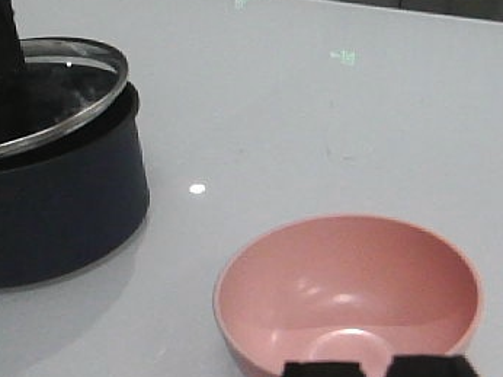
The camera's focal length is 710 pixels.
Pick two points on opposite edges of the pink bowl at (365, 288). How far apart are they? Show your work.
Real size ≈ 13.3 cm
Edge pixels: (214, 306), (480, 306)
Size in pixels = 480 - 214 = 266 px
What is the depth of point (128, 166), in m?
0.47
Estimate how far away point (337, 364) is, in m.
0.11
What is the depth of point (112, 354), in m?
0.40
